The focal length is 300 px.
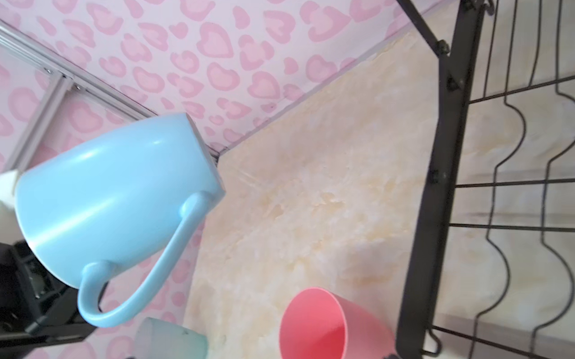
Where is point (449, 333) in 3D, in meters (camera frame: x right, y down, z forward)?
(0.144, 0.130, 0.280)

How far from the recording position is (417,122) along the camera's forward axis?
0.413 meters

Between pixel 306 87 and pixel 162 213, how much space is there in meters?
0.532

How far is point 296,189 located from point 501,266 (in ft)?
1.020

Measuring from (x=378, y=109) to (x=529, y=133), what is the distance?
19.9 cm

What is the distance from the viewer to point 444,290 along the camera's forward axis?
0.304 metres

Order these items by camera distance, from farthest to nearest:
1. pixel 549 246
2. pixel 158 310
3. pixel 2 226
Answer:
pixel 158 310 > pixel 549 246 > pixel 2 226

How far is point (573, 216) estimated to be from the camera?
0.826ft

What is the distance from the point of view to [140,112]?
0.732m

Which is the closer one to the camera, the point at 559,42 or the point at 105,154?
the point at 105,154

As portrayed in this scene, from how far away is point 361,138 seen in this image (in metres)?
0.470

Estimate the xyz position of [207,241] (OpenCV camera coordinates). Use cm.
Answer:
(-18.7, 13.6, 67.9)

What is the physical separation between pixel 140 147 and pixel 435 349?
0.304m

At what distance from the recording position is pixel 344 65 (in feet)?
1.967

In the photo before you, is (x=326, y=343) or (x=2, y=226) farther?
(x=326, y=343)

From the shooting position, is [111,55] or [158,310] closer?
[111,55]

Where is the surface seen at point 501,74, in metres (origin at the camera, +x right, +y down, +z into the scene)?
(0.215, -0.098, 0.341)

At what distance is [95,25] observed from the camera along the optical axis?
0.569 metres

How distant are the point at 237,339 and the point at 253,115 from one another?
1.521 ft

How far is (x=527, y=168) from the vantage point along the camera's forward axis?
0.943ft

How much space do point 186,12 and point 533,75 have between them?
50.0 centimetres

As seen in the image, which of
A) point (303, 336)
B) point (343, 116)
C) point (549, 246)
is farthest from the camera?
point (343, 116)

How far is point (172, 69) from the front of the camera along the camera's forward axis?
25.20 inches
